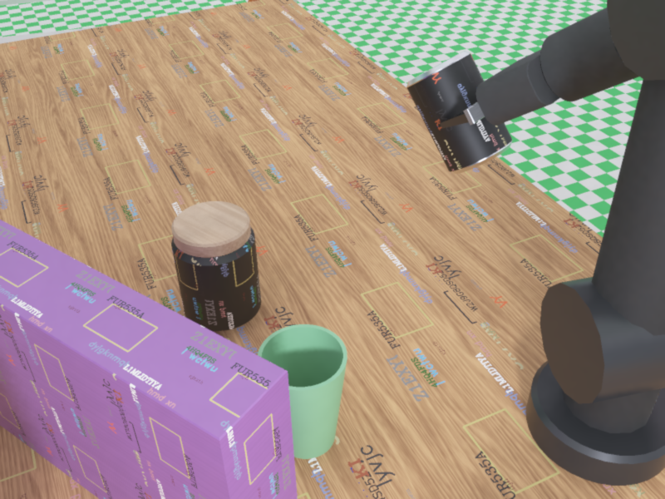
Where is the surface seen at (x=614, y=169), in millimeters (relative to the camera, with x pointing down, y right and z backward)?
(-245, 861, -2159)

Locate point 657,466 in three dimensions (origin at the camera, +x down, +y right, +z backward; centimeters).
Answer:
(16.0, 24.0, -52.3)

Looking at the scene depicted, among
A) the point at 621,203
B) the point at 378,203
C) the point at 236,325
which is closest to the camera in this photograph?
the point at 621,203

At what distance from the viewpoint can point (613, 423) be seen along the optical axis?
20.51 inches

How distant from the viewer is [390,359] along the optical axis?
637 mm

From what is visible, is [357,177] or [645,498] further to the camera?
[357,177]

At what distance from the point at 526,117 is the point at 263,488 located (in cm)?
221.7

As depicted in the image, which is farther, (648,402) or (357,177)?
(357,177)

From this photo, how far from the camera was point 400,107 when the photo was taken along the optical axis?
1026mm

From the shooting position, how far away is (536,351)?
2.108ft

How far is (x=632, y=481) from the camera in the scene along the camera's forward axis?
0.526m

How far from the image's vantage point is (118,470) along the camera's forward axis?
0.468m

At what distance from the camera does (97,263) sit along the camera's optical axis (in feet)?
2.466

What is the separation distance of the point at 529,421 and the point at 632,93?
7.588ft

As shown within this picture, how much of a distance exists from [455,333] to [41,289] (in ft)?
1.220

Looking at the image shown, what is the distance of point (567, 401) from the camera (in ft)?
1.797

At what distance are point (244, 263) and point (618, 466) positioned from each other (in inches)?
13.39
